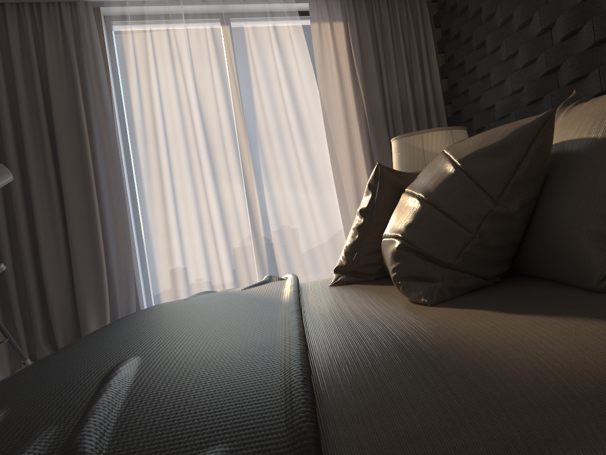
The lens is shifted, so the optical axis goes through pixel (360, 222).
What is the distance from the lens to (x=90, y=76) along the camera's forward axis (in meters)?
3.43

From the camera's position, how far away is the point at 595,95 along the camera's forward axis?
216 centimetres

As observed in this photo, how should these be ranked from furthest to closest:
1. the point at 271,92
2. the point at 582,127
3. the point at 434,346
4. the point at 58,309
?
the point at 271,92 → the point at 58,309 → the point at 582,127 → the point at 434,346

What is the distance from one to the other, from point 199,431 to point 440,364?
35cm

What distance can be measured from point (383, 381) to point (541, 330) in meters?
0.29

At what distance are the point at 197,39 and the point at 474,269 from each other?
3.15 metres

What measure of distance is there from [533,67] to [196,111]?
2.32m

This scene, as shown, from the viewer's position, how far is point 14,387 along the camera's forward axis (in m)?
0.94

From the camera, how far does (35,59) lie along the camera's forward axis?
3346 mm

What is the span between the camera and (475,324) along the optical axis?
923mm

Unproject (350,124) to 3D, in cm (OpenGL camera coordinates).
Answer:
(-8, 74, -394)

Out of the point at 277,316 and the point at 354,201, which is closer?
the point at 277,316

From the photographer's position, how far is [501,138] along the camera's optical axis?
3.93 ft

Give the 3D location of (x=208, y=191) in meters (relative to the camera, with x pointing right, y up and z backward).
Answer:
(-1.09, 0.22, -3.74)

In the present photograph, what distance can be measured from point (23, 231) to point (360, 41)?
2.68 m

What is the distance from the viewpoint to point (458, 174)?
4.08ft

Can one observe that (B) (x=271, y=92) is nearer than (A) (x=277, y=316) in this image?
No

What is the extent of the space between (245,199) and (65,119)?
1259 mm

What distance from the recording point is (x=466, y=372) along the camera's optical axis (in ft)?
2.43

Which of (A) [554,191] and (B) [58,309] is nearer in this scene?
(A) [554,191]

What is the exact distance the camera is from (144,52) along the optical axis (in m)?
3.58

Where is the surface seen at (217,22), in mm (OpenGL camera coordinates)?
(-1018, 1427, -3716)

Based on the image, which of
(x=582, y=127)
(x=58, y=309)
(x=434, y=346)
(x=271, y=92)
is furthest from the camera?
(x=271, y=92)
